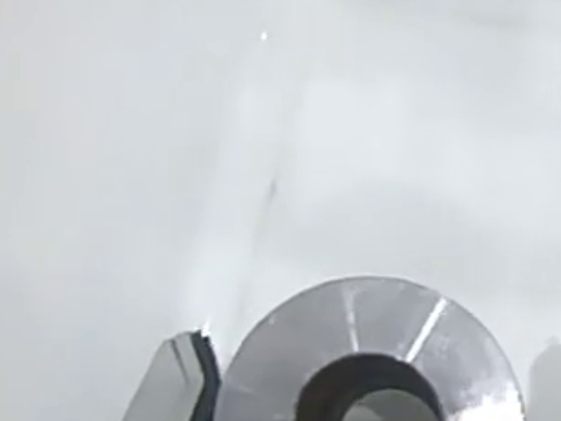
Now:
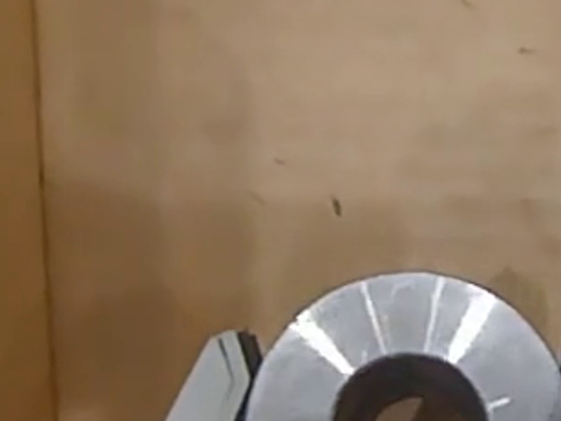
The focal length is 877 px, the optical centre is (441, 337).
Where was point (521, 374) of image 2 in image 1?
moved
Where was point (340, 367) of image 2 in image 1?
moved
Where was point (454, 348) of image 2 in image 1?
moved
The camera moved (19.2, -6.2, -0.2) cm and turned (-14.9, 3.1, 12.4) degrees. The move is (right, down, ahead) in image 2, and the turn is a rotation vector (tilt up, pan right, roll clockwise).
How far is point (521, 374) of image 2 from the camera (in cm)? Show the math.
In image 1: it moved, so can't triangulate
Depth ≈ 10.6 cm
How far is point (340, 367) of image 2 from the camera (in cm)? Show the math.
In image 1: it moved, so can't triangulate
Depth ≈ 10.5 cm
